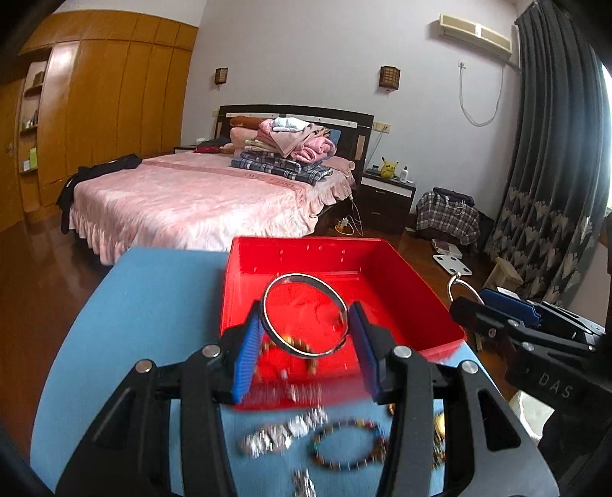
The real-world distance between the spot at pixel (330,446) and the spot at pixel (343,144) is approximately 2.38 meters.
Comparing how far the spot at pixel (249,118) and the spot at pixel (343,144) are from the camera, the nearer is the spot at pixel (249,118).
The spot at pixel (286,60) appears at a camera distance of 2.02 meters.
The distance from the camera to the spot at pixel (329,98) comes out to 2.08 meters.
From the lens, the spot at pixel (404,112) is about 1.87 meters away.
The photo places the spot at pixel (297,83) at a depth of 2.11 meters.
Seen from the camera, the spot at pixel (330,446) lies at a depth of 0.15 meters.
